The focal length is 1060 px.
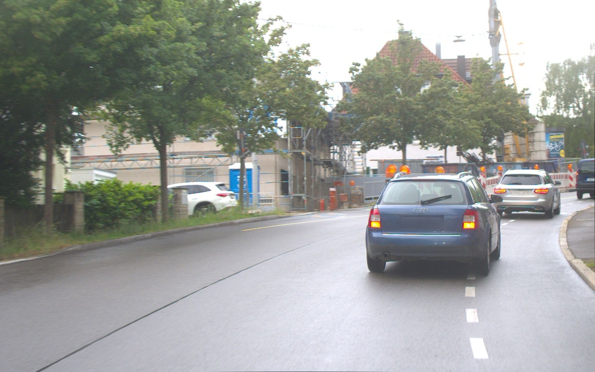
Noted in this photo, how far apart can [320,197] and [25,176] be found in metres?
25.6

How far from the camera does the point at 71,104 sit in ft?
78.8

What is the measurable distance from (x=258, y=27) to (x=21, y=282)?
15726 mm

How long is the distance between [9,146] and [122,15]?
462cm

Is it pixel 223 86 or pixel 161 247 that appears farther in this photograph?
pixel 223 86

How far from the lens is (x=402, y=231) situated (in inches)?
552

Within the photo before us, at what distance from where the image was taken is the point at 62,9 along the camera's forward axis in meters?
19.6

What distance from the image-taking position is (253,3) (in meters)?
30.1

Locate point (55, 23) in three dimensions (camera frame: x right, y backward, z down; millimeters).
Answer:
(-4455, -19652, -2919)

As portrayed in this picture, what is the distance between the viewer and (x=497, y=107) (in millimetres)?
60004

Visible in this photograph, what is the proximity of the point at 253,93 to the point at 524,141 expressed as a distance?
38.0 m

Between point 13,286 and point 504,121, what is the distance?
49488 millimetres

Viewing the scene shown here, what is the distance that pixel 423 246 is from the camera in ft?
45.7

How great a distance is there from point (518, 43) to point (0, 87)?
164 feet

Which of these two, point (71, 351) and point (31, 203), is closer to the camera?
point (71, 351)

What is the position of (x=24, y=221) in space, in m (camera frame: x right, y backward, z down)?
(-7.05, -27.60, 1.01)

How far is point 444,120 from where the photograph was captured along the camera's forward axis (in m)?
50.8

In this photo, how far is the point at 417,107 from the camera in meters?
50.0

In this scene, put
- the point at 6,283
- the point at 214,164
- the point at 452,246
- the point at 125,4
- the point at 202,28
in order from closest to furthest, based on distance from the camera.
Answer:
1. the point at 452,246
2. the point at 6,283
3. the point at 125,4
4. the point at 202,28
5. the point at 214,164

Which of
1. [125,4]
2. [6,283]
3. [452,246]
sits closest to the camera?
[452,246]

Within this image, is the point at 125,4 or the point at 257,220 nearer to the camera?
the point at 125,4

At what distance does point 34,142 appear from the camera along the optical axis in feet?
80.6

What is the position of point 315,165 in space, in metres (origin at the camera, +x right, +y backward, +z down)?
(1.09, -58.46, -0.94)
